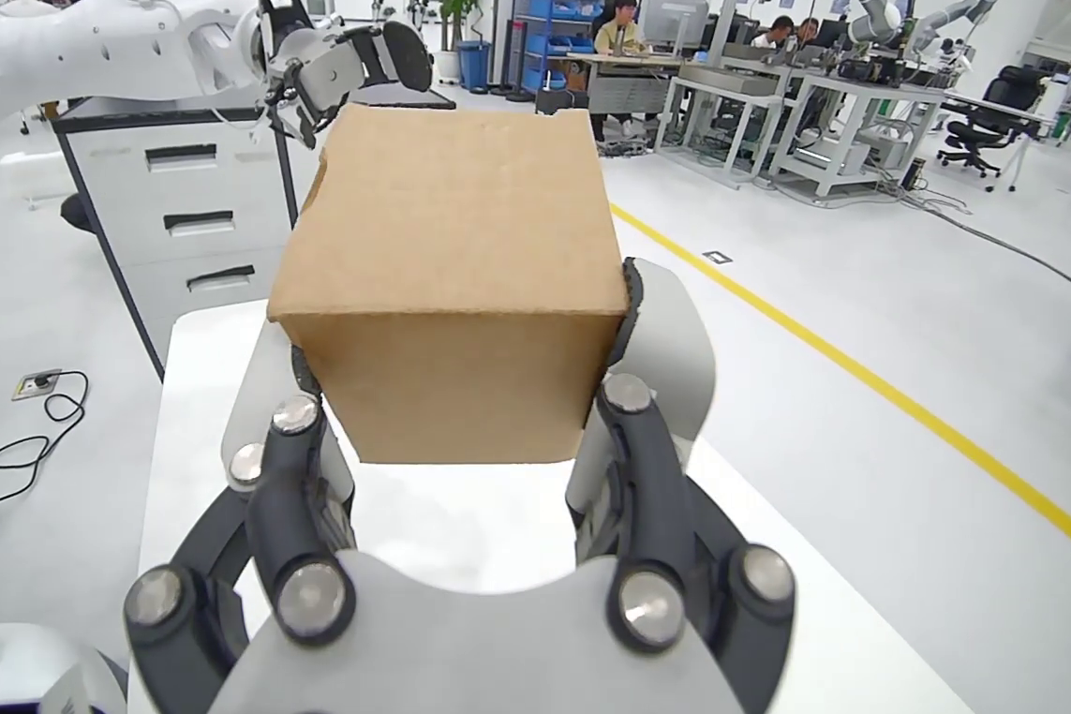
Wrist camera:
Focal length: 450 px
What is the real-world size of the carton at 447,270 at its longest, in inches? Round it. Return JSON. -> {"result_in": 4}
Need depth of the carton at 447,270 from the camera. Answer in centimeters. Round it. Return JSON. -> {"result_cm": 10}
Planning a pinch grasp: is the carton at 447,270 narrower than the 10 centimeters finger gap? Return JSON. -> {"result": true}
